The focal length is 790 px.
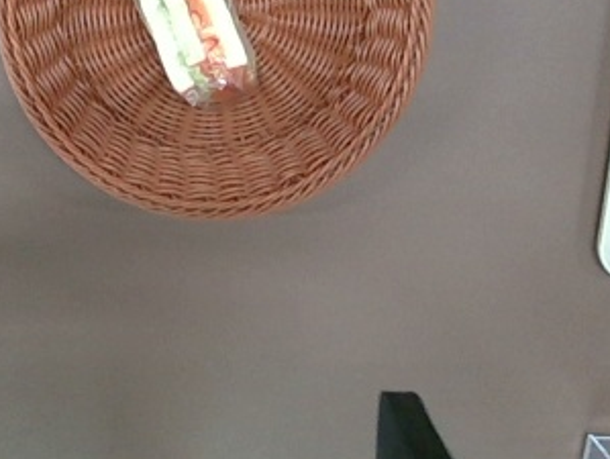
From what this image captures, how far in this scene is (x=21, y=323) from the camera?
0.637 metres

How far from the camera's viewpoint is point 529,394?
2.384 feet

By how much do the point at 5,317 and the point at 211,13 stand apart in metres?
0.326

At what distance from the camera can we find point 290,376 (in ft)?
2.261

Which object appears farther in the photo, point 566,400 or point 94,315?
point 566,400

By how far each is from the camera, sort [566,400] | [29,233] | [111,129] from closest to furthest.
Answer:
[111,129], [29,233], [566,400]

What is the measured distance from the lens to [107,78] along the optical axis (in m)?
0.561

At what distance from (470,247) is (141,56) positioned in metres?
0.307

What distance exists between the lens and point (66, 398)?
0.668 m

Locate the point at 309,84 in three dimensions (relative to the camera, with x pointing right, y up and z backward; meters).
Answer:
(0.002, 0.107, -0.583)

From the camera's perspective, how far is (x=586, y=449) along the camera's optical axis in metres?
0.751

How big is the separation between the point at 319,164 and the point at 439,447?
0.447 metres

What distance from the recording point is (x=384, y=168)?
631 millimetres

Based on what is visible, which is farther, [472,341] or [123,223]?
[472,341]

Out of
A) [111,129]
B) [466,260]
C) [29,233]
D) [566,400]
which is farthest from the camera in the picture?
[566,400]

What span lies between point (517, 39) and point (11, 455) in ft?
1.776

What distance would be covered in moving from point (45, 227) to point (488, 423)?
417 millimetres

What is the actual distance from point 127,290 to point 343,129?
0.725ft

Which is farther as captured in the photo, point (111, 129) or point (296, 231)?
point (296, 231)

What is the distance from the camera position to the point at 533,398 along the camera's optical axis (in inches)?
28.69

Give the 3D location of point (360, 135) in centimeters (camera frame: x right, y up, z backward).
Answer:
(3.8, 6.7, -56.1)

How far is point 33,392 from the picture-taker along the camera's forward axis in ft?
2.173

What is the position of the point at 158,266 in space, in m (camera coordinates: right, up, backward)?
(-0.119, -0.029, -0.636)
